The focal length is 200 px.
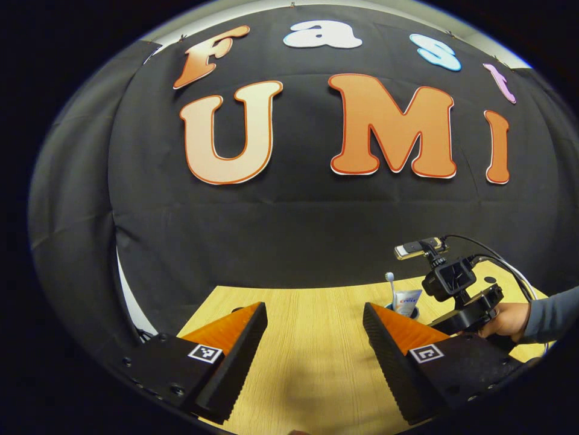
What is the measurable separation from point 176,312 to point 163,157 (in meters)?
0.698

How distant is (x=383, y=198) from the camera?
47.6cm

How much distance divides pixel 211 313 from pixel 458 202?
0.878 meters

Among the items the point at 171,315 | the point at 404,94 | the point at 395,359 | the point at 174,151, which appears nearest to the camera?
the point at 395,359

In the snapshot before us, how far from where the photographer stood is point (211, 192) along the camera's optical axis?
0.529 meters

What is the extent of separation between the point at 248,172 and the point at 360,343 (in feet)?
1.870

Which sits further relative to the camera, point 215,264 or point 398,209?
point 215,264

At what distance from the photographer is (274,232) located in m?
0.548

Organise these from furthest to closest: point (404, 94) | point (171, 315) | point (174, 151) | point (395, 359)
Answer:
point (171, 315), point (174, 151), point (404, 94), point (395, 359)

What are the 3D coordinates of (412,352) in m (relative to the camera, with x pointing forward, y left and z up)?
(0.054, -0.054, -0.072)

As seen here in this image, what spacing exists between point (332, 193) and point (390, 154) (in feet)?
0.639

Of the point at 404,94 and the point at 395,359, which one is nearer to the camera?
the point at 395,359

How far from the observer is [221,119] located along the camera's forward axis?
17.96 inches

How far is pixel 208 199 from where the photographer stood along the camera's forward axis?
21.11 inches

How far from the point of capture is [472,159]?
376 millimetres

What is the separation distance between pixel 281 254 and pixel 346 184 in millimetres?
296

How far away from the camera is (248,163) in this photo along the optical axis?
0.487 m

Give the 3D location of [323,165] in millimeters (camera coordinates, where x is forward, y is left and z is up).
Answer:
(465, -83, 150)

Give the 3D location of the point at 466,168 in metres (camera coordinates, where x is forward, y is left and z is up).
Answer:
(0.394, -0.543, 0.184)

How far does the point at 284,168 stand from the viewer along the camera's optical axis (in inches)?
18.93

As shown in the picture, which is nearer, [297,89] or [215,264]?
[297,89]

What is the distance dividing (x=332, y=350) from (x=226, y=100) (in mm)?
783

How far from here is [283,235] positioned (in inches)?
21.63
